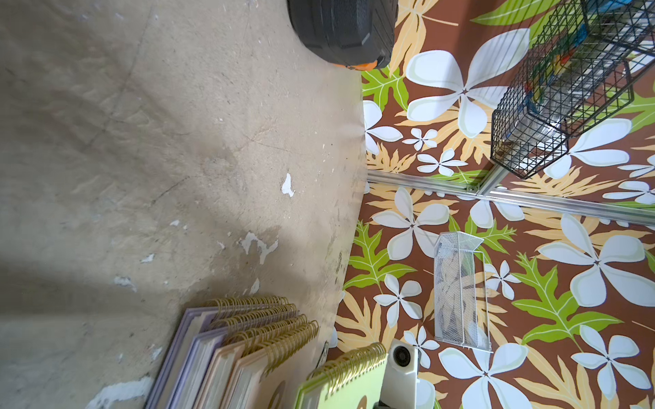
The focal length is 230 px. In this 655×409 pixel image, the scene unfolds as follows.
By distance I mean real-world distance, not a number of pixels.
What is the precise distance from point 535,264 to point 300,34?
2.705 ft

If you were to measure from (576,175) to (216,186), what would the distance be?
2.808 ft

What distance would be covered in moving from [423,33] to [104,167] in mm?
480

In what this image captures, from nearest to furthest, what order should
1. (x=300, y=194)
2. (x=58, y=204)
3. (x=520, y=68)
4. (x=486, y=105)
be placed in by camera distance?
(x=58, y=204)
(x=300, y=194)
(x=520, y=68)
(x=486, y=105)

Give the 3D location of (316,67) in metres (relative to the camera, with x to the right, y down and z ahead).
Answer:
(-0.012, -0.139, 0.246)

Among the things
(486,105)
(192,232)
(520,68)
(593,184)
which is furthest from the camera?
(593,184)

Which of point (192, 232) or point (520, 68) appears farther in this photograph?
point (520, 68)

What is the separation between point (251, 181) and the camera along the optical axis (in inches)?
6.57

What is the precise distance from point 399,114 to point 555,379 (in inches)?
27.36

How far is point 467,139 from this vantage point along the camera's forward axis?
1.953 ft

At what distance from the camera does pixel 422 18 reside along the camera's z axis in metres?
0.381

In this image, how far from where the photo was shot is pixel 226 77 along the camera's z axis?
0.154 meters

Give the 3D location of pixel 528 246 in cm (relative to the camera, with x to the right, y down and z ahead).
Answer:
(59.7, 11.5, 67.7)

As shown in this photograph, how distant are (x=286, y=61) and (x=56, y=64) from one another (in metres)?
0.144

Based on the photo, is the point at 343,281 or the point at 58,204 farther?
the point at 343,281

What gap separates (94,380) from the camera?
0.263ft

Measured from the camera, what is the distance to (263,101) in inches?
6.52

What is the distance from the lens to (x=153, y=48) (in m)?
0.108

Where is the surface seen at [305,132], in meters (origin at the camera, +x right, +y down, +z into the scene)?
(-0.024, -0.077, 0.257)

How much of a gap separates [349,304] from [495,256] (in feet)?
1.486

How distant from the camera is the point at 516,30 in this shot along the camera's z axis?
361 mm

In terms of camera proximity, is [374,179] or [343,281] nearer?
[343,281]

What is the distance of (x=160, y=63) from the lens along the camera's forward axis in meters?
0.113
